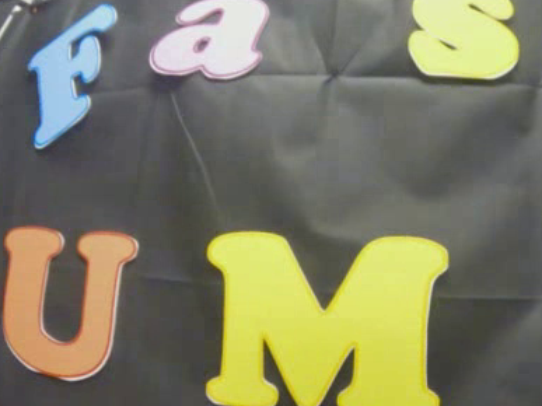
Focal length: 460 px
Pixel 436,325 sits 57.4cm from the camera.
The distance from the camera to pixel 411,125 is 67.3cm.
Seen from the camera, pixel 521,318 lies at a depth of 54.1cm.
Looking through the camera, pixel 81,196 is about 75.9cm away.
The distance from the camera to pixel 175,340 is 67.3cm.
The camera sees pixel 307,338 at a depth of 62.0cm.
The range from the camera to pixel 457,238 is 60.6cm.
